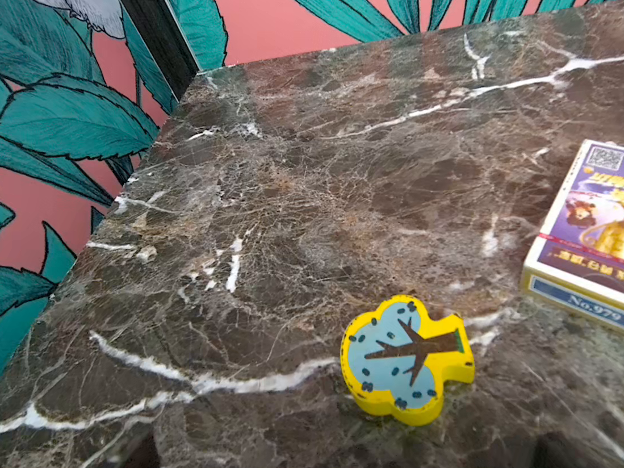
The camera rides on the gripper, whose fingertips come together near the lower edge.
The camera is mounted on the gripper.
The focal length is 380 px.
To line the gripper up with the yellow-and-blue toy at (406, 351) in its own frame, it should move 1.1 in to the right and 1.0 in down.
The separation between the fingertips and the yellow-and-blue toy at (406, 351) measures 2.8 in.
